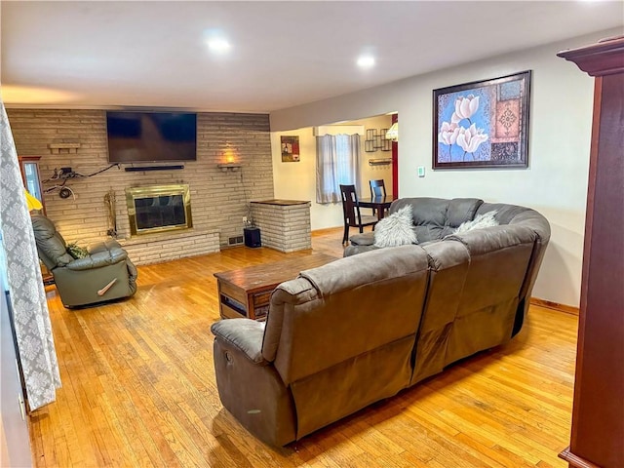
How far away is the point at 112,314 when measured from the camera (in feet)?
13.4

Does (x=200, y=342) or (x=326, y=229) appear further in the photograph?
(x=326, y=229)

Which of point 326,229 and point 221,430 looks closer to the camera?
point 221,430

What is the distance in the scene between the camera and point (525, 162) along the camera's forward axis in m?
3.85

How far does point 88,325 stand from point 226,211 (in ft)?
12.2

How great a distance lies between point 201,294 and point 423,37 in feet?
10.8

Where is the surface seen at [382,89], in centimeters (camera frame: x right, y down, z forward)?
(87, -178, 517)

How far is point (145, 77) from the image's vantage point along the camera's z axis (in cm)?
416

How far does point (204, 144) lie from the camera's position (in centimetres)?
691

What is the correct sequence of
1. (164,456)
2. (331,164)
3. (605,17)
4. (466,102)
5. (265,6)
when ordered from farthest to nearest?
(331,164)
(466,102)
(605,17)
(265,6)
(164,456)

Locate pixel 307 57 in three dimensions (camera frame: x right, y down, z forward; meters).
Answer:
(-0.04, -1.53, 3.64)

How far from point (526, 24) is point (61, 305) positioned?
16.2ft

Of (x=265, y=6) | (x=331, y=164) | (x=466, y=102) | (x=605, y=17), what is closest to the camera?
(x=265, y=6)

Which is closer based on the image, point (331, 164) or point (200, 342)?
point (200, 342)

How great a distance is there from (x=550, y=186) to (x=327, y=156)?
500 cm

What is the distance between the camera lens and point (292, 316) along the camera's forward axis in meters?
1.69

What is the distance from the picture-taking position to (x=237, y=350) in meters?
2.01

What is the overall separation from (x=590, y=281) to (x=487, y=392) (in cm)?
195

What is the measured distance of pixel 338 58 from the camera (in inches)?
146

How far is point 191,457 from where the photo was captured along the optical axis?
1.99m

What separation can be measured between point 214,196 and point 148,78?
9.95 feet

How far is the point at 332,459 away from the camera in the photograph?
195 centimetres

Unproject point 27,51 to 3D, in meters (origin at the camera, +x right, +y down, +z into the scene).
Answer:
(-2.09, -1.34, 3.09)
